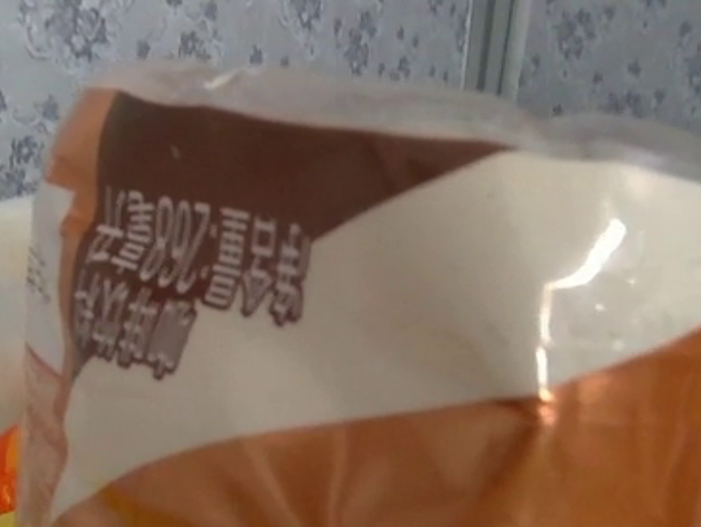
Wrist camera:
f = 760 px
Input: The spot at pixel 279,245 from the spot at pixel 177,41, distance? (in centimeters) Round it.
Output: That's roughly 38 cm.
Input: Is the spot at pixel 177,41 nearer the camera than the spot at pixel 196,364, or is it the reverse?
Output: The spot at pixel 196,364.
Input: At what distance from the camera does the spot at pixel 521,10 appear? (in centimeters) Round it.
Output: Maybe 71 cm.
